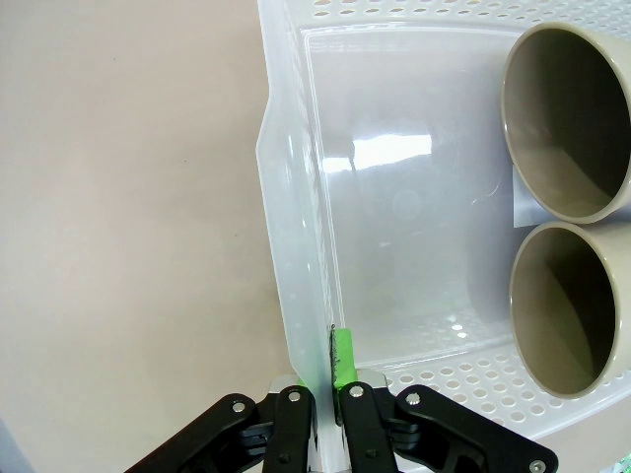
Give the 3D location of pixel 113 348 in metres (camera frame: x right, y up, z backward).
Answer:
(-0.150, -0.080, -0.229)

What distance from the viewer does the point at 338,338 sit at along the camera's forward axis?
0.13m

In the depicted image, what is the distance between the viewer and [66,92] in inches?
7.39

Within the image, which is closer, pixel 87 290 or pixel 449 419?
pixel 449 419

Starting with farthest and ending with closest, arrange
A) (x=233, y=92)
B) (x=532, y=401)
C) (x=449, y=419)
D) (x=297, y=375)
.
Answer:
1. (x=233, y=92)
2. (x=532, y=401)
3. (x=297, y=375)
4. (x=449, y=419)

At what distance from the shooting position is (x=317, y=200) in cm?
18.7

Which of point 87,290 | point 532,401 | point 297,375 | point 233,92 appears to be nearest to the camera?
point 297,375

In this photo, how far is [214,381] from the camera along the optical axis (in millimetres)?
227

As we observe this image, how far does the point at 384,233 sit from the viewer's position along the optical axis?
193 mm

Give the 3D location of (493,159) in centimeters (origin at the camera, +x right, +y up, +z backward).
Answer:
(9.9, 4.6, -17.9)

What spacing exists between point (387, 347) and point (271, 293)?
0.257 ft

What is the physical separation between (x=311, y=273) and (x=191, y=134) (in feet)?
0.42

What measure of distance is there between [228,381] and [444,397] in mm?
173

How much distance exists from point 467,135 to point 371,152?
0.06 m

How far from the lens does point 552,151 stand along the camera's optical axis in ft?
0.50

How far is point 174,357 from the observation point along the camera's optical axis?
0.23m

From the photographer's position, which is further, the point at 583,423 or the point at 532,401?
the point at 583,423

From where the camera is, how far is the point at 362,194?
0.617 feet

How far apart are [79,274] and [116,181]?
7.8 centimetres

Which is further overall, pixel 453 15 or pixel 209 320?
pixel 209 320

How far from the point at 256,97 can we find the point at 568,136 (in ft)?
0.56

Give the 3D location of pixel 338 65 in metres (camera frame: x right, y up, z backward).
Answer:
(0.012, 0.093, -0.172)

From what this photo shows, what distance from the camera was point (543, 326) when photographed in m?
0.16
